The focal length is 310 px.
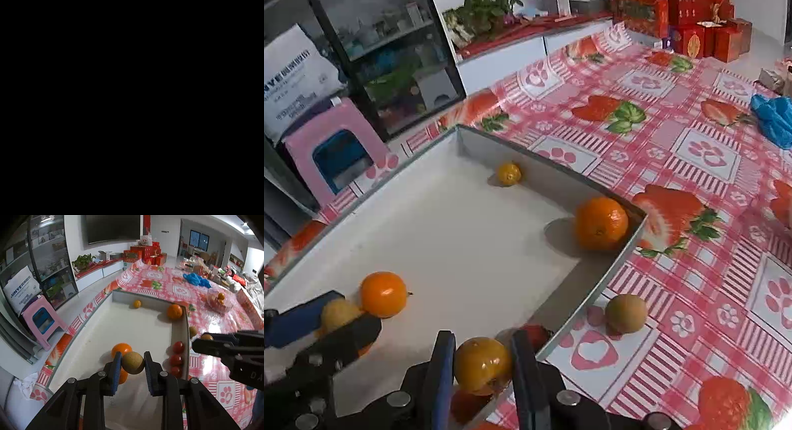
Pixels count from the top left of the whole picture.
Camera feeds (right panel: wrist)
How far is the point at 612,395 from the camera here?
16.1cm

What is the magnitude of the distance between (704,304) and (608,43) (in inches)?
19.21

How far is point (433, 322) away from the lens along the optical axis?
20.3cm

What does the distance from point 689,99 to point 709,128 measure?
0.073 meters

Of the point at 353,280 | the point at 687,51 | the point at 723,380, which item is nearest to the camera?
the point at 723,380

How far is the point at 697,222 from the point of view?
0.240 m

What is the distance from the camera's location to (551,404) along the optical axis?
7.4 cm

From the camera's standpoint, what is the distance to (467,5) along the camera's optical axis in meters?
1.387

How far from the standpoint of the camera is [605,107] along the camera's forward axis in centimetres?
37.0

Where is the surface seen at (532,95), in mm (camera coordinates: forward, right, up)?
(393, 11, 161)

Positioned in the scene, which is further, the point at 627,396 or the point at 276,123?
the point at 276,123

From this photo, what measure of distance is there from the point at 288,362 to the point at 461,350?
191 mm

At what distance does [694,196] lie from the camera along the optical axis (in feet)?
0.846

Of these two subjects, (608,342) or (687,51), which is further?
(687,51)

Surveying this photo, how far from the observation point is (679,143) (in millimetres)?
310

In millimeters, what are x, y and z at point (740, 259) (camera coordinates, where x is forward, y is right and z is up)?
(211, 181, -28)

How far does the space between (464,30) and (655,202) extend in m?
1.618
